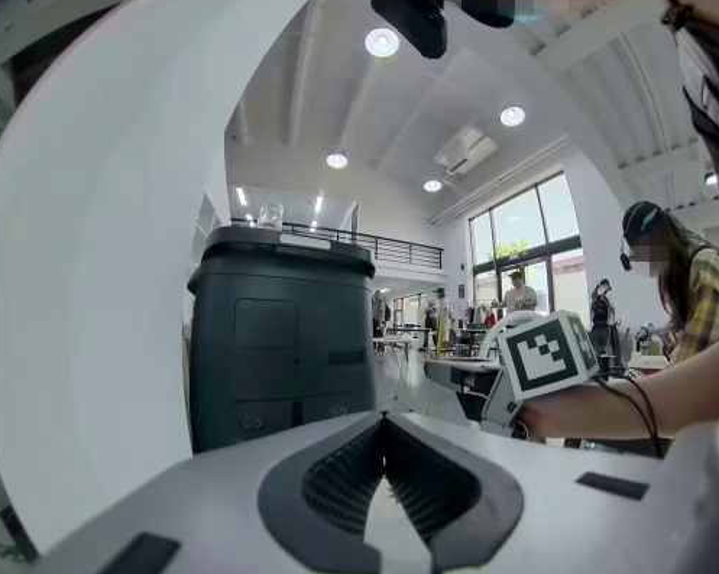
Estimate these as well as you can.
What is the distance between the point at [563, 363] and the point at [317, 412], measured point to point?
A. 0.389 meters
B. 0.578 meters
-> B.
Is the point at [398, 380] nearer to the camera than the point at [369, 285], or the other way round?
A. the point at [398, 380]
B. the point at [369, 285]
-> B.
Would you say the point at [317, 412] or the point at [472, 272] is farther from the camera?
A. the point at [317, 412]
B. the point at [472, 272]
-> B.
